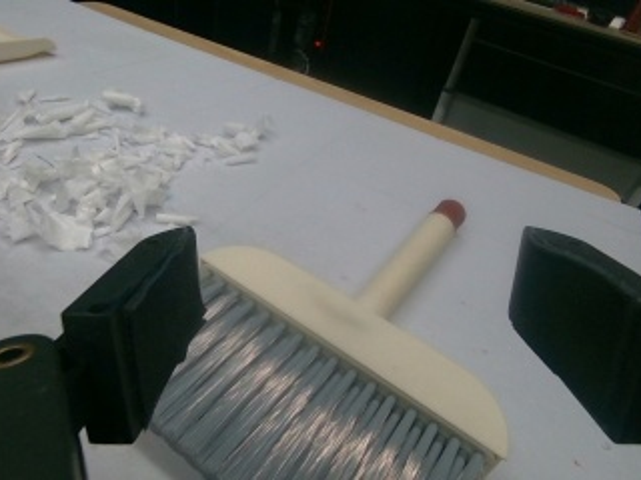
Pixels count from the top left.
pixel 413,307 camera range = 25 cm.
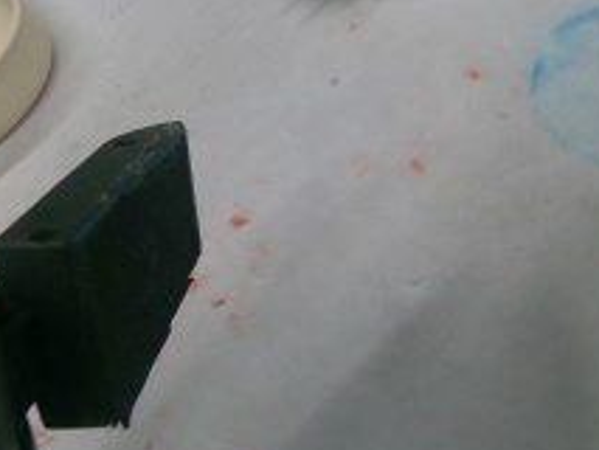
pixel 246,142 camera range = 17 cm.
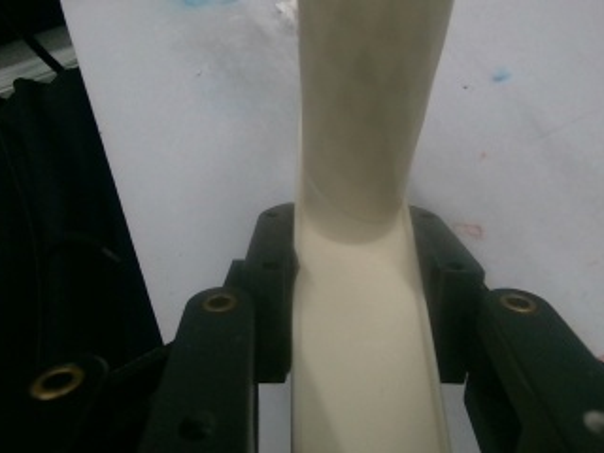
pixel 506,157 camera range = 21 cm.
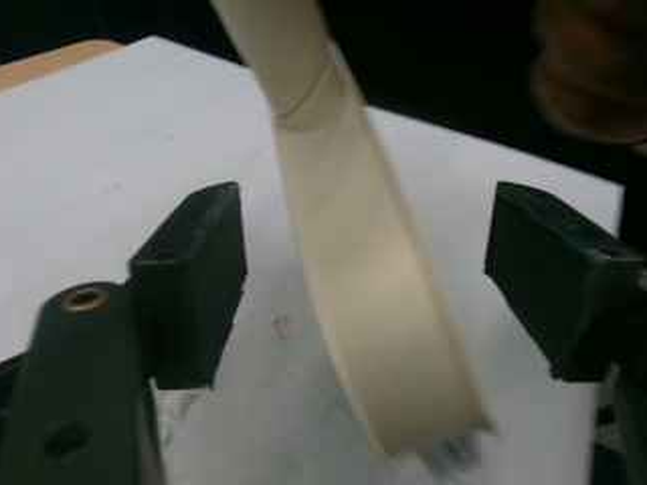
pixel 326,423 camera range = 19 cm.
